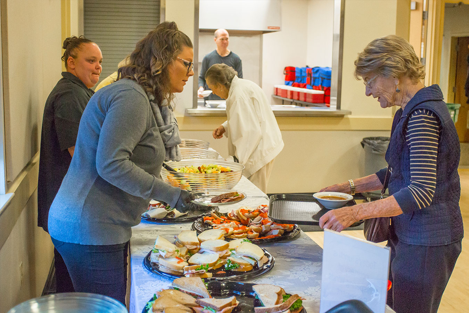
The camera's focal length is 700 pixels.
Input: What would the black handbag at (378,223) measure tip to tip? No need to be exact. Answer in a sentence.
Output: I make the black handbag at (378,223) about 0.3 meters.
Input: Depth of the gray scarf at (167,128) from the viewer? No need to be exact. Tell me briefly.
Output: About 2.5 meters from the camera.
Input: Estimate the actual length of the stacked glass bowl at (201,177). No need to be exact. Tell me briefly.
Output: Estimated 0.3 meters.
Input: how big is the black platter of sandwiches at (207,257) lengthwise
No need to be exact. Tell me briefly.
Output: 0.4 meters end to end.
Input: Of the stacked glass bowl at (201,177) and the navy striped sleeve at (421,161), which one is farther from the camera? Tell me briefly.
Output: Probably the stacked glass bowl.
